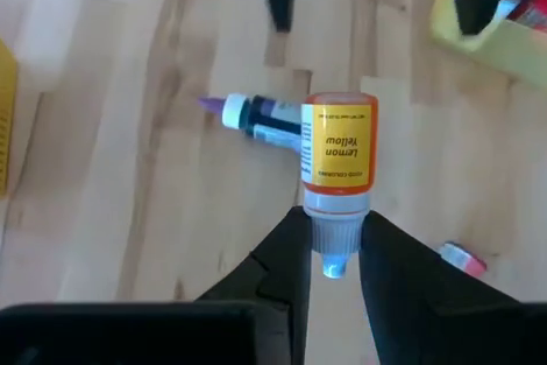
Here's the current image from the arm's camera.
1. Tell me how wide the small cylindrical bottle seen at (x=338, y=113) is.
approximately 1.6 cm
2. Whats the length of the small cylindrical bottle seen at (x=338, y=113)
approximately 4.8 cm
3. Find the depth of the small cylindrical bottle seen at (x=338, y=113).
approximately 8.7 cm
